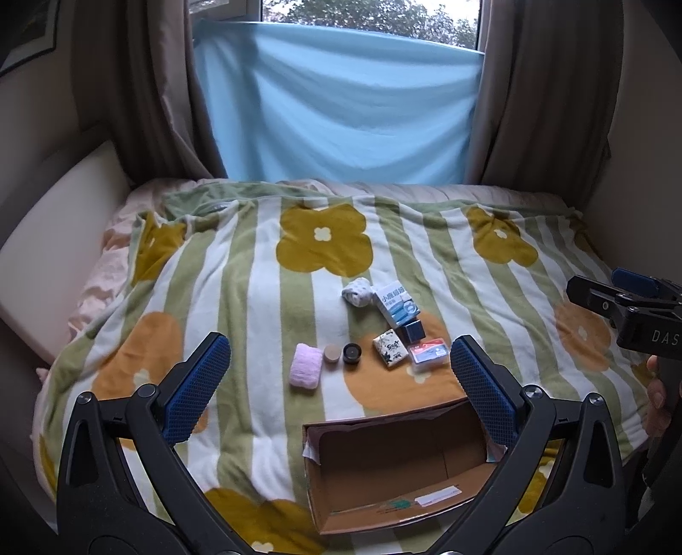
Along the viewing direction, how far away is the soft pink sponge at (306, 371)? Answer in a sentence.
The depth is 43.8 centimeters.
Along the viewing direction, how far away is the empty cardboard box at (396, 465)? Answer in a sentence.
The depth is 32.9 centimeters.
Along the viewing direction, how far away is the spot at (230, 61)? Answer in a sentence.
The depth is 62.3 centimeters.
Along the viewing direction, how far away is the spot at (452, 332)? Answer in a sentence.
The depth is 49.9 centimeters.
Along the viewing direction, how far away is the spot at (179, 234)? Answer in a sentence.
The depth is 62.2 centimeters.
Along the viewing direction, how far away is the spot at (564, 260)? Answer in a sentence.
The depth is 61.5 centimeters.
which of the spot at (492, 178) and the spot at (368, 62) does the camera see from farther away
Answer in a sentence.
The spot at (492, 178) is further.
